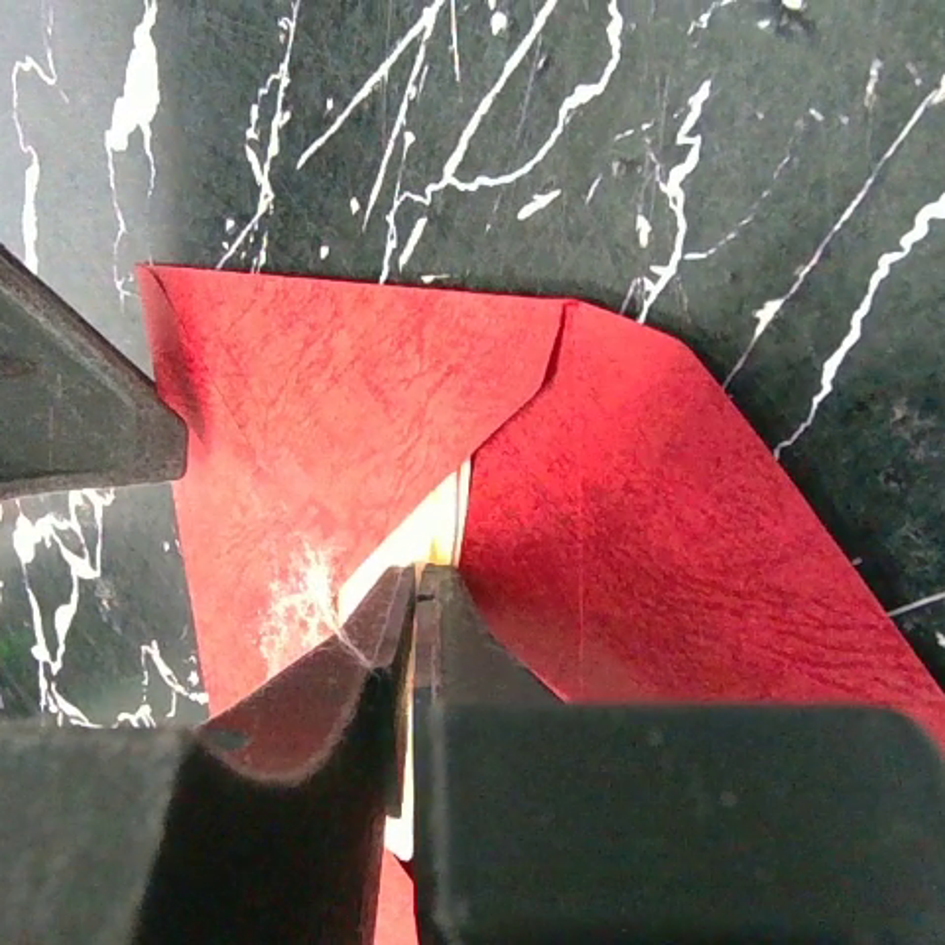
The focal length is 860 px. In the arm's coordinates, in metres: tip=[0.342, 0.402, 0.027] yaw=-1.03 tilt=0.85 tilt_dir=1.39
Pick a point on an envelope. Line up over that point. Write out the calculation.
Envelope: at (668, 589)
Spot straight below the gripper: (437, 569)
Error right in the image: about 0.047 m
Error up in the image: about 0.014 m (as if seen from straight overhead; perspective puts the point's pixel below the landing spot)
Image right, in the arm's axes = (cos(yaw), sin(yaw)) = (cos(-1.03), sin(-1.03)) = (0.515, -0.857)
Image up, in the arm's axes = (-sin(yaw), cos(yaw)) = (0.857, 0.515)
Move = error right * image right + error up * image up = 0.047 * (0.515, -0.857) + 0.014 * (0.857, 0.515) = (0.036, -0.033) m
New position = tip + move = (0.342, 0.402) + (0.036, -0.033) = (0.378, 0.369) m
Length of the move = sqrt(0.036^2 + (-0.033)^2) = 0.049 m
Lined up before moving (within 0.02 m)? 0.049 >= 0.02, so no
